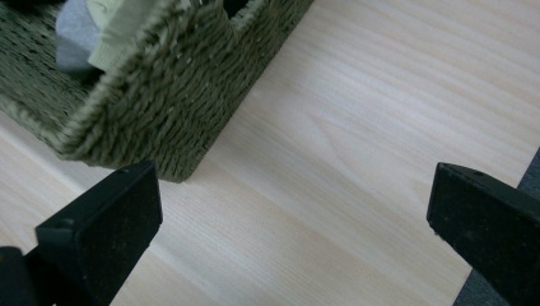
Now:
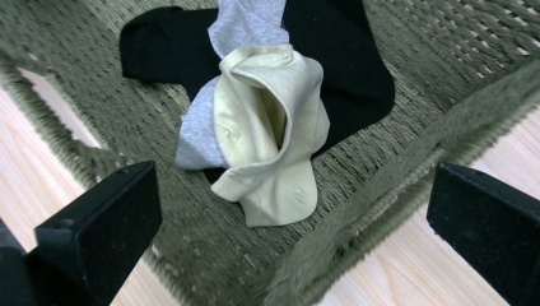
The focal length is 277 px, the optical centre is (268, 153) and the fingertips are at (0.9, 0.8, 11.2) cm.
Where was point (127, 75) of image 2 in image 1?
out of view
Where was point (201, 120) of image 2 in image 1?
[76, 8]
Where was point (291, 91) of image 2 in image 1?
out of view
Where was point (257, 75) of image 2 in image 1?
out of view
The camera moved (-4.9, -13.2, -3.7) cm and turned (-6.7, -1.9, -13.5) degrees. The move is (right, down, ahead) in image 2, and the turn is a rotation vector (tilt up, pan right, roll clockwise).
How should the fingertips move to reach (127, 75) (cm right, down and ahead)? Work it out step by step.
Match in image 1: out of view, so can't triangulate
Depth by eye: about 25.1 cm
Right of the camera = (x - centre x) * depth / focal length = (127 - 268) * 25.1 / 277 = -12.8 cm
Down from the camera = (y - centre y) * depth / focal length = (75 - 153) * 25.1 / 277 = -7.1 cm
From the fingertips = (right, down, depth) - fingertips = (-12.8, -7.1, 25.1) - (0.9, 0.8, 11.2) = (-13.7, -7.9, 13.9) cm
Between the fingers? no
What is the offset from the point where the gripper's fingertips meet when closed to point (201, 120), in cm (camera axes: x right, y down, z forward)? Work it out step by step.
Match in image 1: (76, 8)
Lens distortion: small
With the camera's turn undone = (76, 8) rotated by (6.7, 1.9, 13.5) degrees = (119, -76)
Shift in y = -76 - 120 = -196 px
Pixels from centre = -76 - 153 = -229 px
Depth = (focal length * move down - pixels from centre * move ahead) / shift = (277 * (-13.2) - (-229) * (-3.7)) / (-196) = (-3656.4 - 847.3) / (-196) = -4503.7 / (-196) = 23.0 cm
Right of the camera = (x - centre x) * depth / focal length = (201 - 268) * 23.0 / 277 = -5.6 cm
Down from the camera = (y - centre y) * depth / focal length = (120 - 153) * 23.0 / 277 = -2.7 cm
From the fingertips = (right, down, depth) - fingertips = (-5.6, -2.7, 23.0) - (0.9, 0.8, 11.2) = (-6.5, -3.5, 11.8) cm
Between the fingers? no
